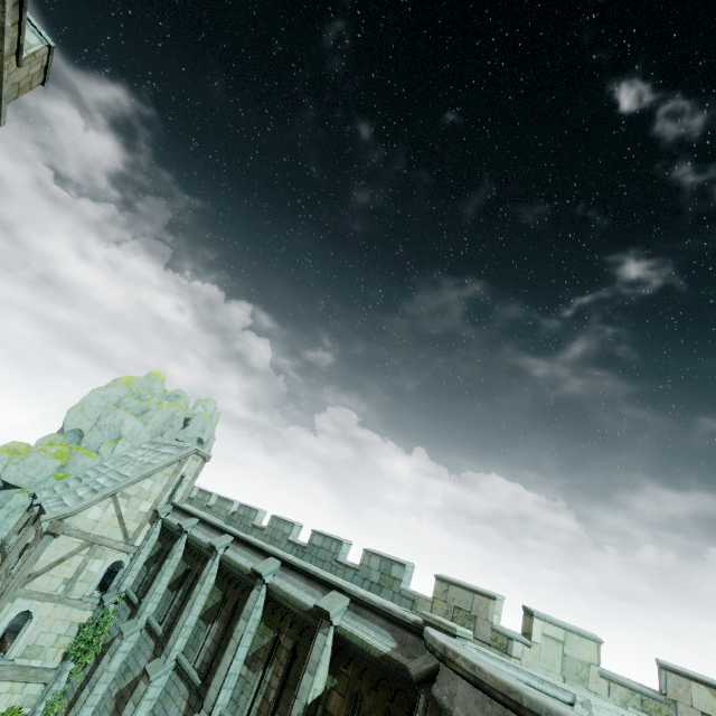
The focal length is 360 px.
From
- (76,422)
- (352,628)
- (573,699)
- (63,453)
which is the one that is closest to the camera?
(573,699)

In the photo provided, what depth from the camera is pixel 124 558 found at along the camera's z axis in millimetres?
19578

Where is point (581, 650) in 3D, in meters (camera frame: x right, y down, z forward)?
(6.78, 8.89, 10.88)

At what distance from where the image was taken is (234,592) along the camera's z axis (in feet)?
45.9

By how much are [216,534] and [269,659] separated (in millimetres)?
6687

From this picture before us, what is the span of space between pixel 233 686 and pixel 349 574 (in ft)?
17.8

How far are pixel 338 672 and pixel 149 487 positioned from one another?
16.1 m

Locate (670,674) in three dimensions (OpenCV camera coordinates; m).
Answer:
(8.86, 8.96, 10.15)

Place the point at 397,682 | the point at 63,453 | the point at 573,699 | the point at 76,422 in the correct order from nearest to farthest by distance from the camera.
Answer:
1. the point at 573,699
2. the point at 397,682
3. the point at 63,453
4. the point at 76,422

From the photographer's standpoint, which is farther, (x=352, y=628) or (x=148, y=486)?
(x=148, y=486)

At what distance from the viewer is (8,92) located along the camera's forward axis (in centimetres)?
679

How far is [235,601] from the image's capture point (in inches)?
536

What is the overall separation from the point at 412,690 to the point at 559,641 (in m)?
5.63

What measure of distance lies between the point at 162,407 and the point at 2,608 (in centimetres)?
2280

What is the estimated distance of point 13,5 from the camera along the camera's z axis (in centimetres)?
534

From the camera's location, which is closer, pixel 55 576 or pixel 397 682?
pixel 397 682

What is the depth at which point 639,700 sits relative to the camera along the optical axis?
10.1 m

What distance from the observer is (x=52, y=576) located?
17.5 meters

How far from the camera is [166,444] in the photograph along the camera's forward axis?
2533 centimetres

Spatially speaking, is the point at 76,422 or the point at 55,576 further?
the point at 76,422

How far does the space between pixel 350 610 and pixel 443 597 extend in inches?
154

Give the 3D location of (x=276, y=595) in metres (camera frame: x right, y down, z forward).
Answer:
(-2.78, 8.16, 12.28)

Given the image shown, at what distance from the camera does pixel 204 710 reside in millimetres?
11203
